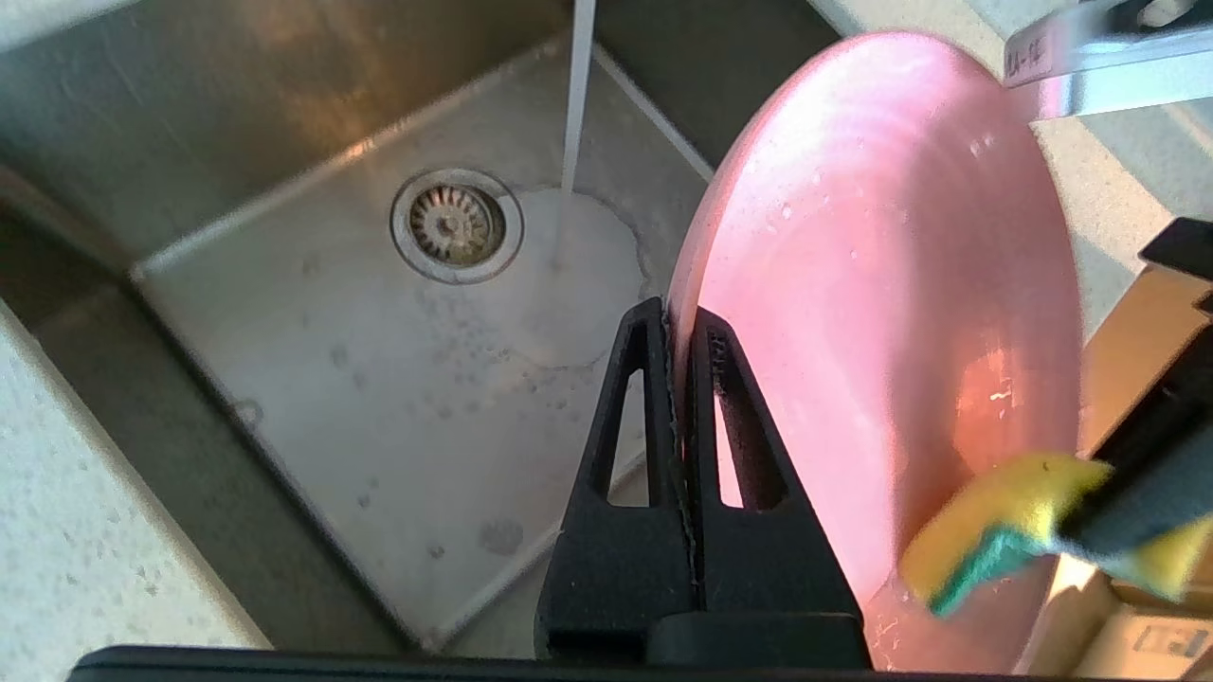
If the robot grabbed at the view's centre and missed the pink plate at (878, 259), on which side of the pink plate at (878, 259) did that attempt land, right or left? left
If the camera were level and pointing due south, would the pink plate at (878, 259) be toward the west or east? west
